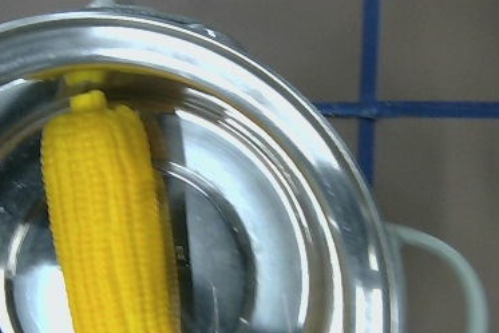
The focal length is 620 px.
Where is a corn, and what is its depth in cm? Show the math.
Position in the image: (106, 213)
Endpoints: (68, 296), (175, 274)
Span in pixels = sqrt((175 - 68)**2 + (296 - 274)**2) = 109 px
Actual span ~ 4.9 cm
Depth = focal length * actual span / span in pixels = 620 * 4.9 / 109 = 27.9 cm
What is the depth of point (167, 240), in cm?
29.1
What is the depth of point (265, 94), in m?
0.241
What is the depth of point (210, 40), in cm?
24.1
